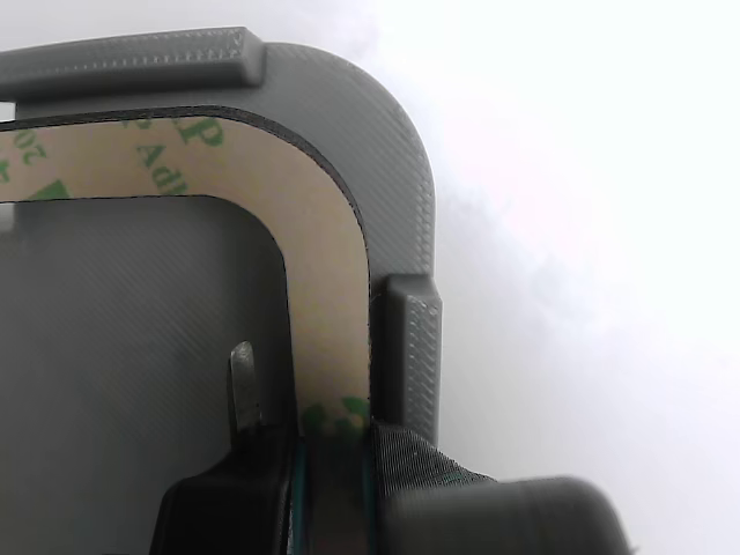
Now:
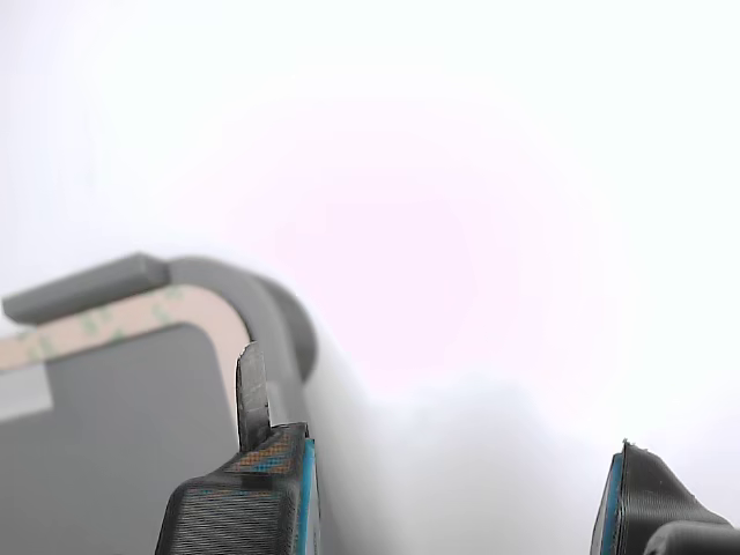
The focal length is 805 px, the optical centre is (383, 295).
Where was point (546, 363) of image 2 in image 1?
[698, 310]
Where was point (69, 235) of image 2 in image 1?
out of view
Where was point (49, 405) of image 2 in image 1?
[9, 232]
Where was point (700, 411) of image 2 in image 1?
out of view
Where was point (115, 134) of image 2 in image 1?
out of view
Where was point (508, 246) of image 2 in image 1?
[698, 151]
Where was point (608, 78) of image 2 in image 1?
out of view
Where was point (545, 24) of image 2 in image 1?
out of view
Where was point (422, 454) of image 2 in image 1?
[518, 385]
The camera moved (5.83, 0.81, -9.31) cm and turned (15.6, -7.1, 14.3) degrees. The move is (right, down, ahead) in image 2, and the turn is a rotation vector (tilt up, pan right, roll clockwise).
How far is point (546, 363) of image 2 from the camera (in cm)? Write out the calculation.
Match in image 1: (698, 310)
Lens distortion: too large to triangulate
Depth by eye ~ 28.1 cm
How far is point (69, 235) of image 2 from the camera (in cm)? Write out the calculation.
Match in image 1: out of view, so can't triangulate
Depth by eye ~ 30.2 cm
